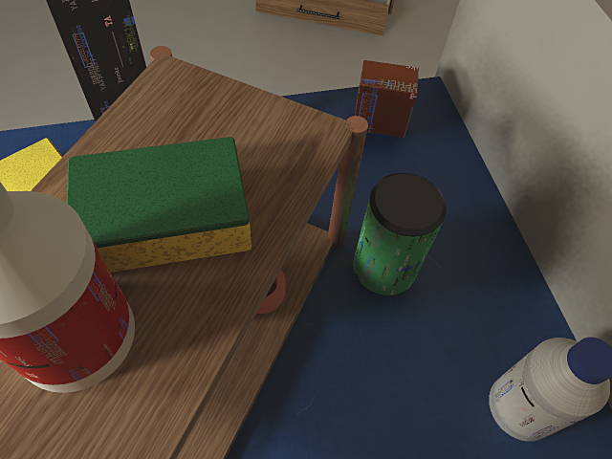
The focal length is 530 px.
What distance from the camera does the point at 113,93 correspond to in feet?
1.721

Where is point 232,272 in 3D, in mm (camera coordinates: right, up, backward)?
(-47, -27, -342)

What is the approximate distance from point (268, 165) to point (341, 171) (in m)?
0.089

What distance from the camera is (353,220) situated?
23.01 inches

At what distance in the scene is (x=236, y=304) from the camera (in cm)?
33.0

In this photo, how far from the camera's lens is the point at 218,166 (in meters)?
0.340

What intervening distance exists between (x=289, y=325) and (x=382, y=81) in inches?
11.57

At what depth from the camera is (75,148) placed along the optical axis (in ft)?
1.281

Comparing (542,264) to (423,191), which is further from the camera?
(542,264)

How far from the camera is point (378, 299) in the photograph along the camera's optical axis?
0.534 metres

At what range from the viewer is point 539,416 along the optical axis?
41.4 centimetres

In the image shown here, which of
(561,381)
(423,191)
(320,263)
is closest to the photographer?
(561,381)

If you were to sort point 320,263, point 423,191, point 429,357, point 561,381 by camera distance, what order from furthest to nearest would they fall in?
point 320,263
point 429,357
point 423,191
point 561,381

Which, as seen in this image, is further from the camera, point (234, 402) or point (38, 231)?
point (234, 402)

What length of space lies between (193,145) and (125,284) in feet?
0.325

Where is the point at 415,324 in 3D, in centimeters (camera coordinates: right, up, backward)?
(10.8, -9.3, -52.2)

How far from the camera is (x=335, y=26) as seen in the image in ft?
6.888

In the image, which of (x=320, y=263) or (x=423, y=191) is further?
(x=320, y=263)

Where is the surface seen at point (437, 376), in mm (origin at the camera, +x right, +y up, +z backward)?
(123, -137, -495)

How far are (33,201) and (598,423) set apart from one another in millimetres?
493

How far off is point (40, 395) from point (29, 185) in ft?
1.035

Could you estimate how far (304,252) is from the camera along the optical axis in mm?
543
